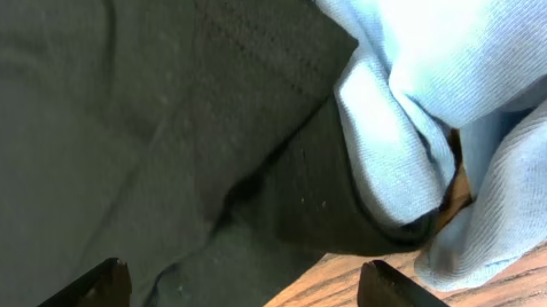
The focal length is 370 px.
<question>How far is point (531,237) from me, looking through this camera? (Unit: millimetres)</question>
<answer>106mm</answer>
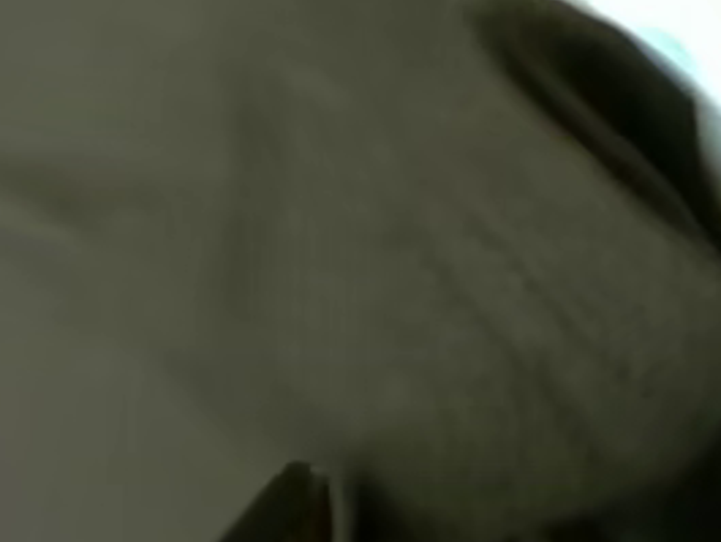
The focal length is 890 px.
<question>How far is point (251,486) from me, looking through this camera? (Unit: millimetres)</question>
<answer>184mm</answer>
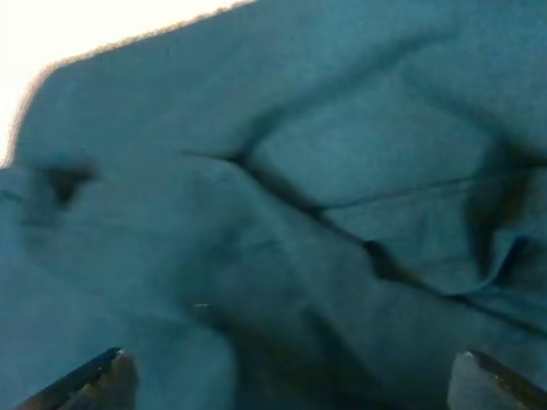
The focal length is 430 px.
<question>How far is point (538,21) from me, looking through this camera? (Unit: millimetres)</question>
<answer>119mm</answer>
